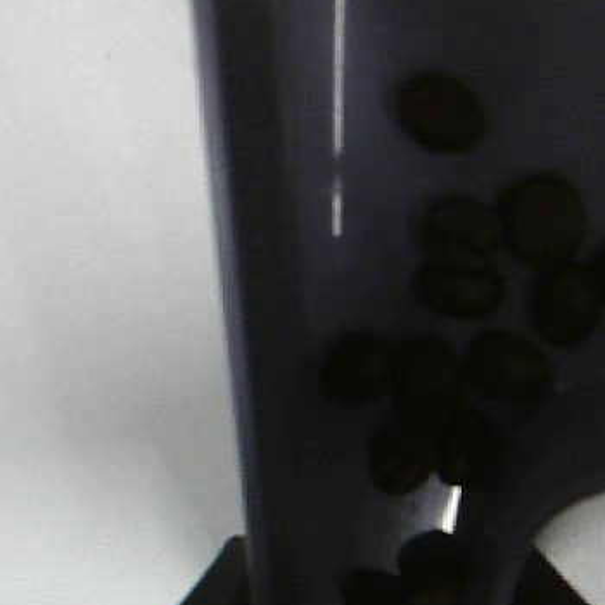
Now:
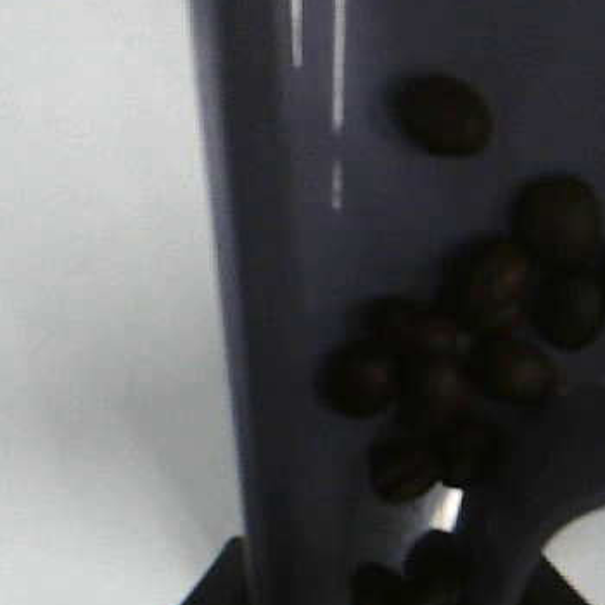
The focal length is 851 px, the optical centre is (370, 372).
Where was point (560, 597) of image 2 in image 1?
on the gripper
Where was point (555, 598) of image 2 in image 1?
on the gripper
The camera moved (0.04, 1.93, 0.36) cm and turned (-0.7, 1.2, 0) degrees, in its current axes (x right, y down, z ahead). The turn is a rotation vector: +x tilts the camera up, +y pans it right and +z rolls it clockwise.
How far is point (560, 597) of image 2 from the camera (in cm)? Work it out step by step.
Same point in image 1: it moves with the camera, so can't triangulate
Depth by eye ≈ 9.7 cm
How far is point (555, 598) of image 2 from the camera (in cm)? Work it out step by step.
Same point in image 1: it moves with the camera, so can't triangulate
Depth by eye ≈ 9.6 cm
